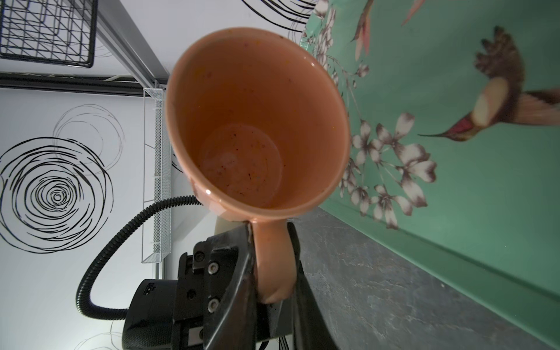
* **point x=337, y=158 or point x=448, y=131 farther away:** Point x=448, y=131.
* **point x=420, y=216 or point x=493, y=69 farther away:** Point x=420, y=216.
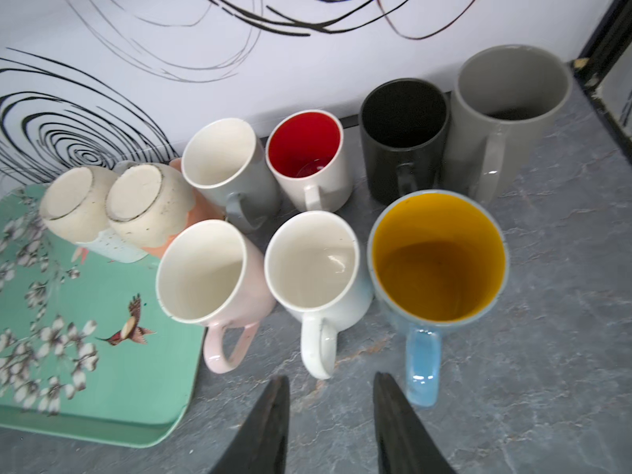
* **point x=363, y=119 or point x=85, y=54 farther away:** Point x=85, y=54.
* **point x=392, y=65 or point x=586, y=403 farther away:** Point x=392, y=65.
